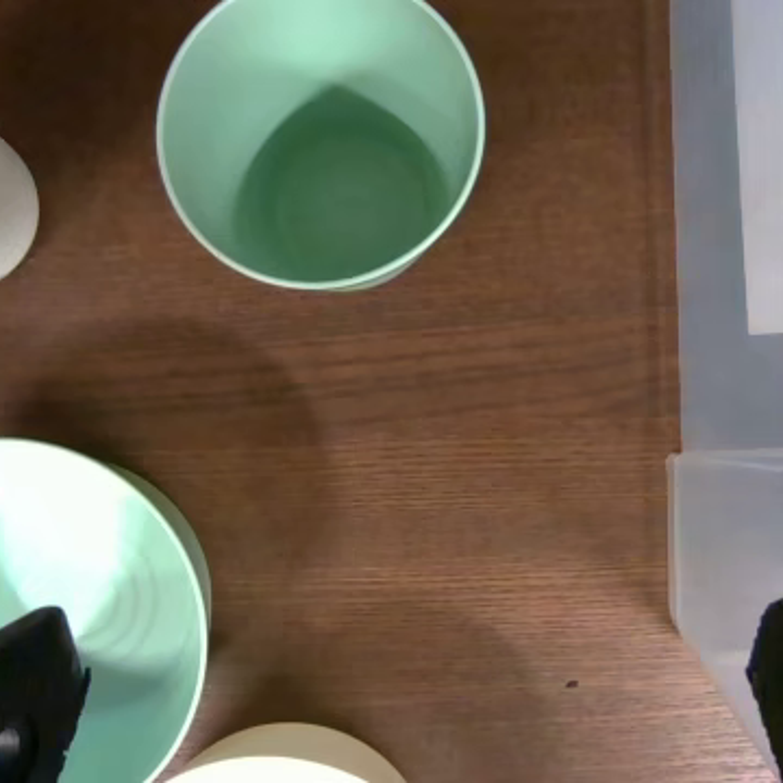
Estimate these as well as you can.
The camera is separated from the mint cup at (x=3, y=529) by 25.0 cm.
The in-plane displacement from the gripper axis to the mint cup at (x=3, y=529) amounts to 14.9 cm to the left and 8.1 cm down.
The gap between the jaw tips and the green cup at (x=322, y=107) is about 18.7 cm.
